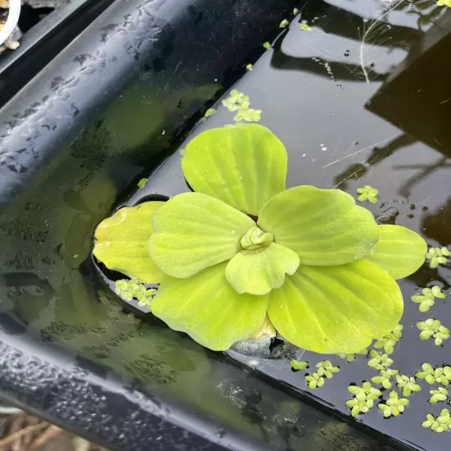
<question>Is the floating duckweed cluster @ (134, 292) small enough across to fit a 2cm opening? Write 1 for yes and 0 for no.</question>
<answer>1</answer>
